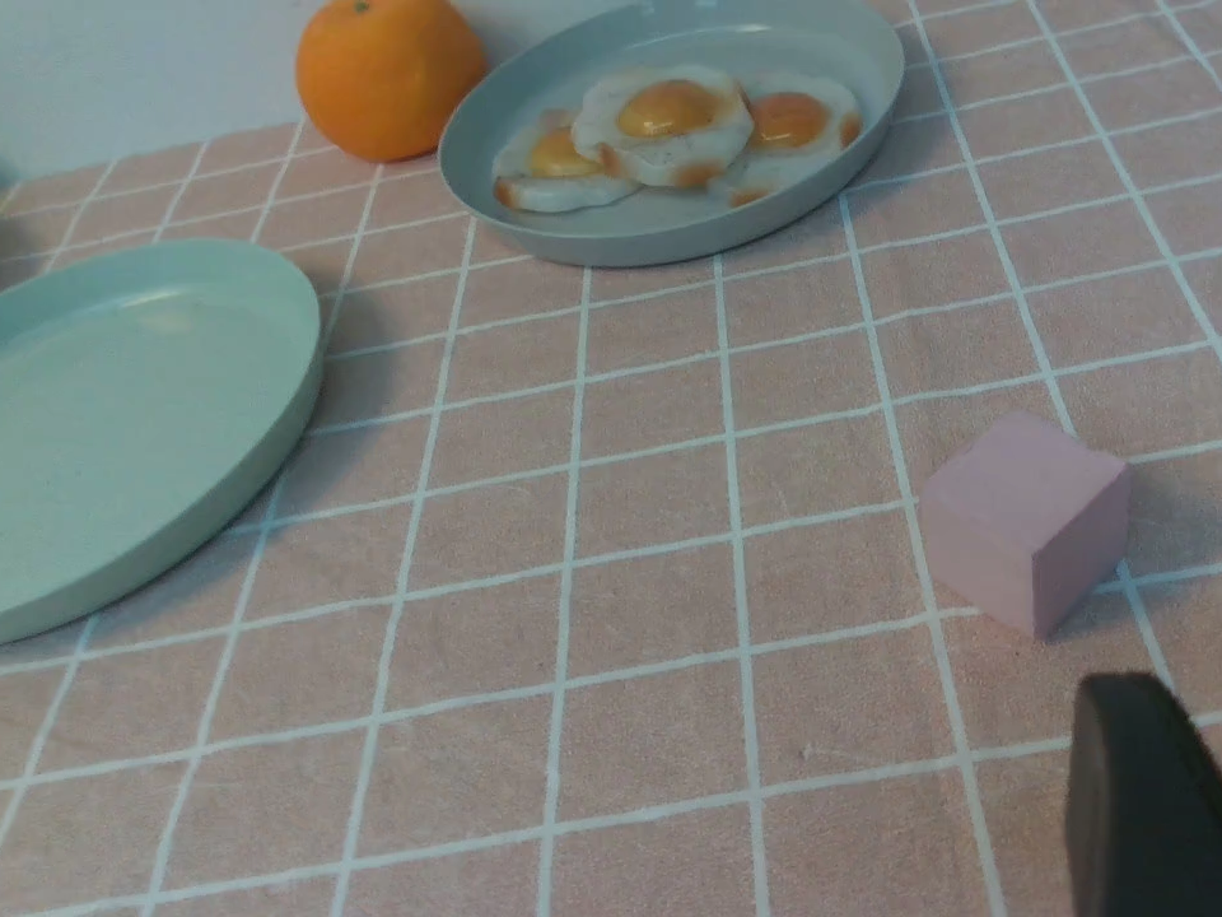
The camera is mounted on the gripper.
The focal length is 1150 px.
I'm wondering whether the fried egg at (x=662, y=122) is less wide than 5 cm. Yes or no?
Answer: No
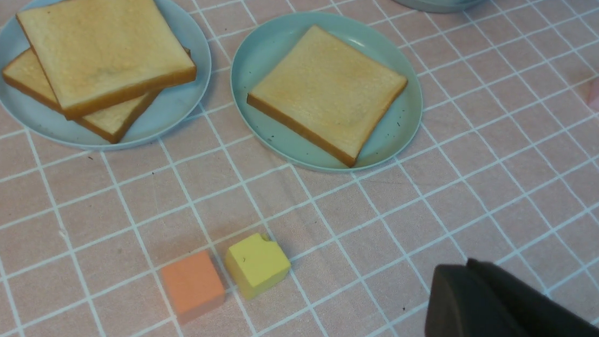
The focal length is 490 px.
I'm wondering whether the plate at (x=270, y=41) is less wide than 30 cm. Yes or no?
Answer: Yes
